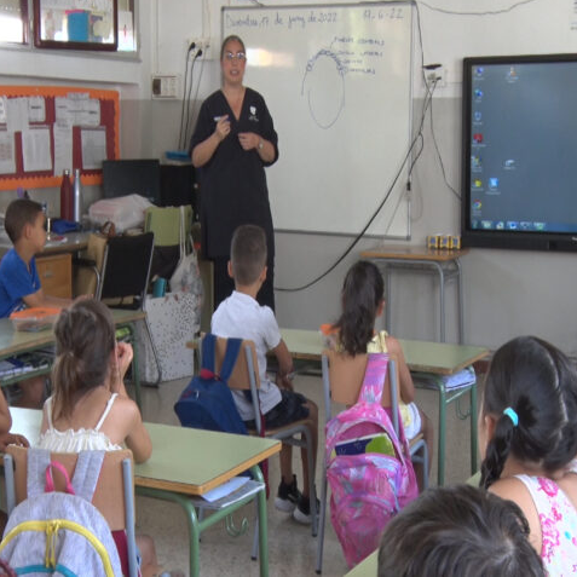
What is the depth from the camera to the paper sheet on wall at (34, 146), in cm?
621.1
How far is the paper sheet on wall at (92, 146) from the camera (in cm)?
673.8
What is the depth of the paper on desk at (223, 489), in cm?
262.4
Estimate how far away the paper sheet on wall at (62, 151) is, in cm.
643.0
